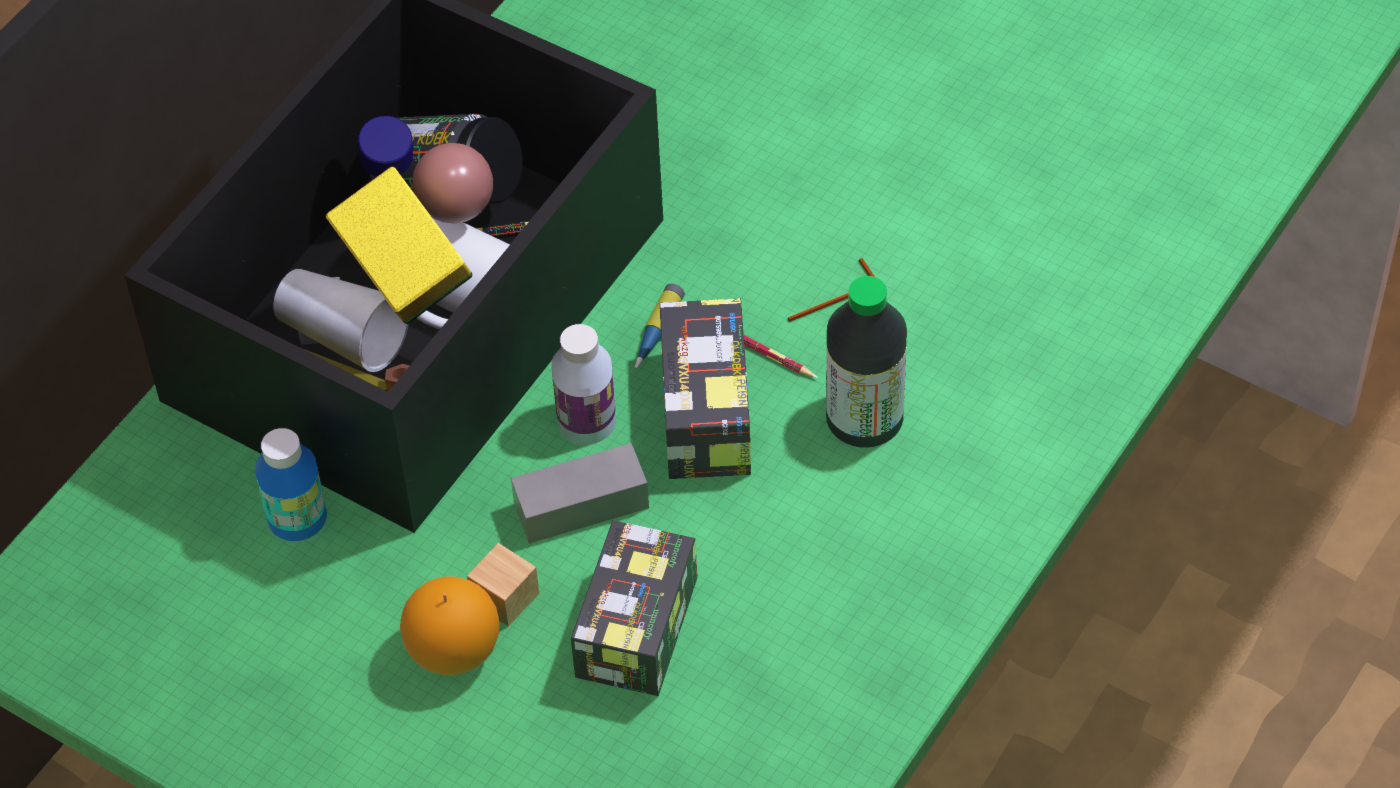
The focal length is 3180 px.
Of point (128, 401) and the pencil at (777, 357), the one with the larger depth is point (128, 401).
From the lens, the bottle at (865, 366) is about 8.3 ft away.
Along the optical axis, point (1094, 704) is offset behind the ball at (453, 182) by 2.1 ft.
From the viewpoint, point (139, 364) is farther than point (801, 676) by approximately 1.9 ft.
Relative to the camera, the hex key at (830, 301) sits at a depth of 8.9 ft.
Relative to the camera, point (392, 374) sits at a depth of 8.5 ft.
